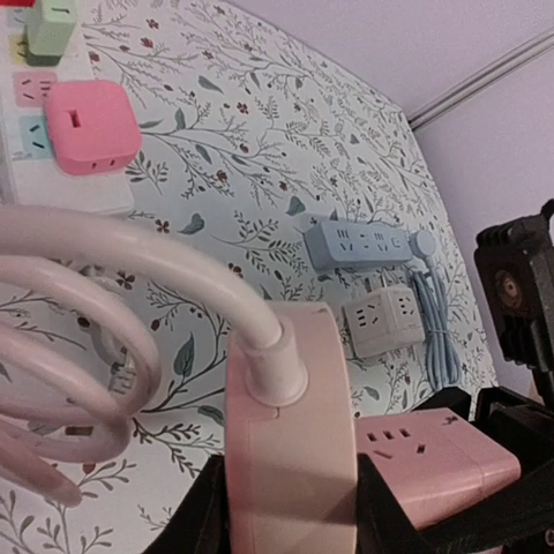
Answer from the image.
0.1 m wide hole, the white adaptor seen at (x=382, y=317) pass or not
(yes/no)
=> Yes.
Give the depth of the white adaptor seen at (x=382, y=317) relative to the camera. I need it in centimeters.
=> Approx. 35.4 cm.
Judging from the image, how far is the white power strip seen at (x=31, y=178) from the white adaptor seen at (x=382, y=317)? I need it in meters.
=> Approx. 0.302 m.
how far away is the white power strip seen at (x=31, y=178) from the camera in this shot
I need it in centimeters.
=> Approx. 19.0 cm.
